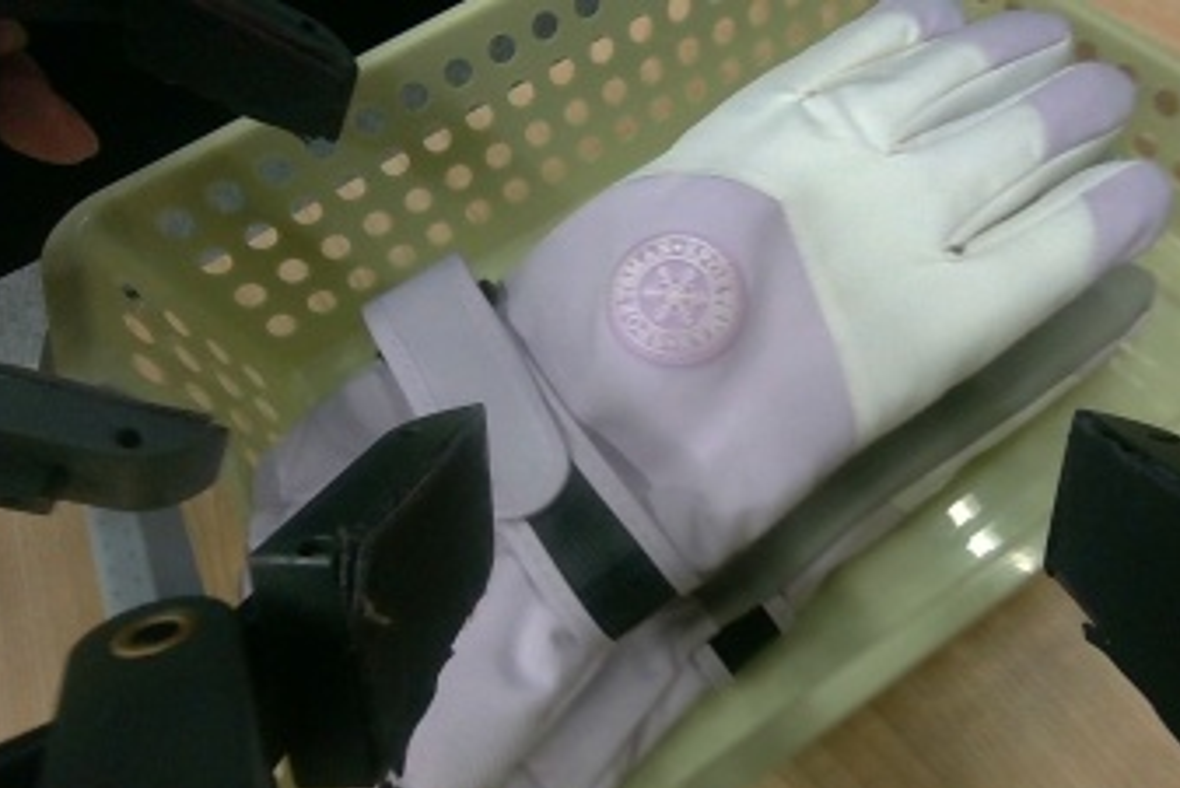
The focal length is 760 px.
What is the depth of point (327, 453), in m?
0.18
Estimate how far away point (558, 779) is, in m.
0.16
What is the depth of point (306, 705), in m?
0.06
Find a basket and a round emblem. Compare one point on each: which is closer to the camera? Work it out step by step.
Basket: pixel (215, 267), depth ≈ 22.3 cm
Round emblem: pixel (677, 285), depth ≈ 16.6 cm
Depths: 16.6 < 22.3
Answer: round emblem
